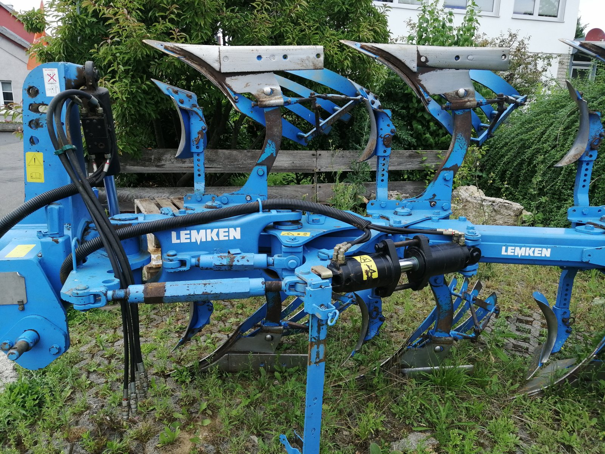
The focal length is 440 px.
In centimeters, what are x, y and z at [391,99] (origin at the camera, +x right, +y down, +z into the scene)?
(135, -193, 665)

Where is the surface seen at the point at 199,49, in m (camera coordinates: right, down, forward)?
(-0.61, -1.06, 2.61)

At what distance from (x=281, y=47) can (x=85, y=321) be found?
304 cm

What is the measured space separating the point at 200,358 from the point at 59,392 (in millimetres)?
983

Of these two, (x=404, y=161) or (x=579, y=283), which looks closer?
(x=579, y=283)

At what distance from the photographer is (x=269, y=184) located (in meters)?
6.74

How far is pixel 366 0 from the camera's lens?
217 inches

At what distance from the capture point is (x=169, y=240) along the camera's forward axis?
7.93 ft

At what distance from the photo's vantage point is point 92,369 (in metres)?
3.25

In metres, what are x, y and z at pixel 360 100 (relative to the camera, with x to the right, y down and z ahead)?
(0.41, -0.89, 3.08)

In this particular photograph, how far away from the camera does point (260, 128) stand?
21.6ft

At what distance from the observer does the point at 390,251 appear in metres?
2.17

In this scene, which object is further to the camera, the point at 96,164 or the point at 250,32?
the point at 250,32

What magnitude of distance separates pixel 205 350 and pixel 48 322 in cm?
160

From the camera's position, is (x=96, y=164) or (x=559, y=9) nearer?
(x=96, y=164)

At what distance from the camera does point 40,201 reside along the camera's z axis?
2.12 meters

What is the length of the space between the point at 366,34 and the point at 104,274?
455cm

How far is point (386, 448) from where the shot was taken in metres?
2.57

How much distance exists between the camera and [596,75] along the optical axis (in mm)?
6262

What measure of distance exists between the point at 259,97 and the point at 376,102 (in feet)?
2.67

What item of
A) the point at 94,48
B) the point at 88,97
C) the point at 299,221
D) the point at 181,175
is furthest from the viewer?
the point at 181,175

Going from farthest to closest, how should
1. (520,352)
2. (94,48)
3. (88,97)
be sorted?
(94,48), (520,352), (88,97)

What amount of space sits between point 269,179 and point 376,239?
4822 millimetres
